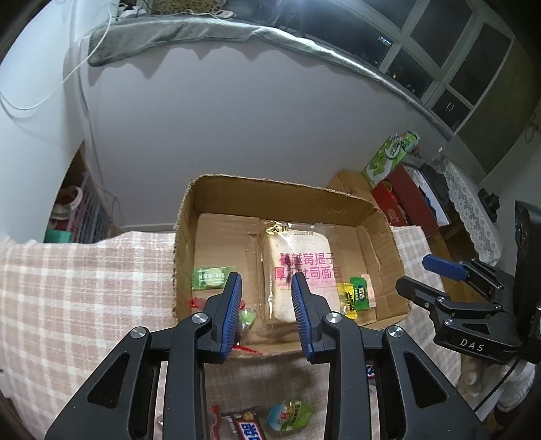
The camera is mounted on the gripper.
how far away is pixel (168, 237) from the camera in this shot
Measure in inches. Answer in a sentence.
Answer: The estimated depth of pixel (168, 237) from the camera is 9.0 in.
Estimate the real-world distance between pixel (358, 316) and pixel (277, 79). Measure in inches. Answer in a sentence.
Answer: distance from pixel (358, 316) to pixel (277, 79) is roughly 21.8 in
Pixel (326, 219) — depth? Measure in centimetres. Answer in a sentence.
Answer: The distance from the camera to pixel (326, 219) is 29.0 cm.
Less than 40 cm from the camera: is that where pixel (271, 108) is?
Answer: No.
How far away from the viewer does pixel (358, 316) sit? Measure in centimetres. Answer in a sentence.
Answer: The distance from the camera to pixel (358, 316) is 23.4 cm.
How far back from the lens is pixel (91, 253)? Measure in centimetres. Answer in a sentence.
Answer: From where the picture was taken, pixel (91, 253) is about 17.5 cm away.
